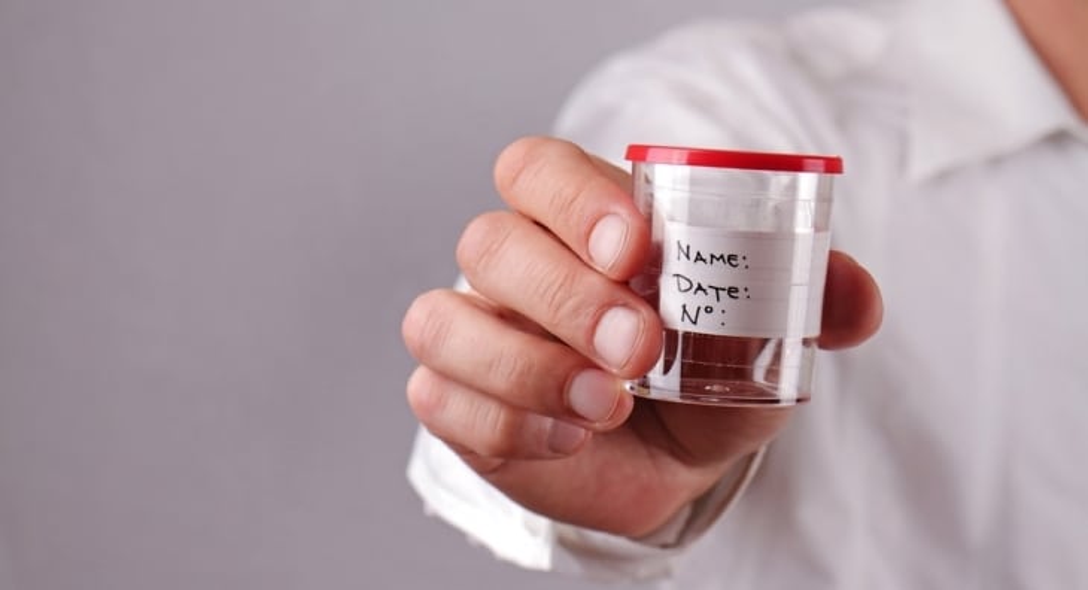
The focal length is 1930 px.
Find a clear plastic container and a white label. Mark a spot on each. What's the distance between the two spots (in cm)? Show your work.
Clear plastic container: at (735, 270), depth: about 52.6 cm
White label: at (742, 282), depth: about 52.6 cm
Difference across the image: about 0.4 cm
Depth difference = 52.6 - 52.6 = 0.0 cm
Distance = sqrt(difference across the image^2 + depth difference^2) = sqrt(0.4^2 + 0.0^2) = 0.4 cm
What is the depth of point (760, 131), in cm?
78.3
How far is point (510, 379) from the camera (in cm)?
58.4
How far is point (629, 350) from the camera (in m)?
0.542
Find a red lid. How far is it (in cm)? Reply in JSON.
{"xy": [735, 160], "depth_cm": 51.3}
